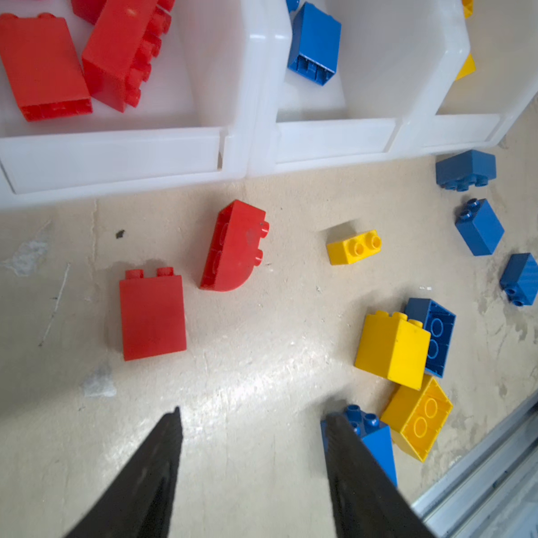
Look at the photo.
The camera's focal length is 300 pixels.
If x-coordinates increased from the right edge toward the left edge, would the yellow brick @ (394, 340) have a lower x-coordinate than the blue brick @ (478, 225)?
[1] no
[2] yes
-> 1
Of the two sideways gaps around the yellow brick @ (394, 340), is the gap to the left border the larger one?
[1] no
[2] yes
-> 2
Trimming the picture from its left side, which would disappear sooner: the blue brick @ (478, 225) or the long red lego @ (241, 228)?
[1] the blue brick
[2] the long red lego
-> 2
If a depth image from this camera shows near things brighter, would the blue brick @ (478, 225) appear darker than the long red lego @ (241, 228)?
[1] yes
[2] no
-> 1
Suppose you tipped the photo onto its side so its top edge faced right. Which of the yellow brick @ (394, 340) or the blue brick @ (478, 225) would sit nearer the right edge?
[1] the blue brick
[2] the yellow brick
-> 1
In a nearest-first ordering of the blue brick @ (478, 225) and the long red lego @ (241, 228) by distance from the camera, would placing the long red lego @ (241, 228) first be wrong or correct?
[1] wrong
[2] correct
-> 2
